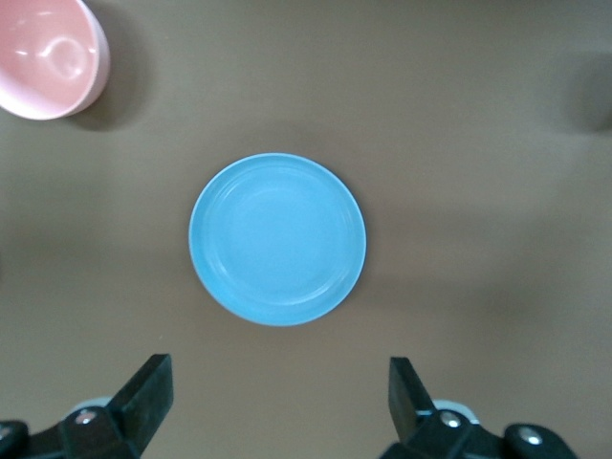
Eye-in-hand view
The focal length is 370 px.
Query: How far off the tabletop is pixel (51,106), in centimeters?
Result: 2.6 cm
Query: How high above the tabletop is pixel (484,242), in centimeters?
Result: 0.0 cm
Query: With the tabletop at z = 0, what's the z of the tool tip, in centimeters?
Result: 27.8 cm
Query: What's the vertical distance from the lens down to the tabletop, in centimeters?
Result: 42.4 cm
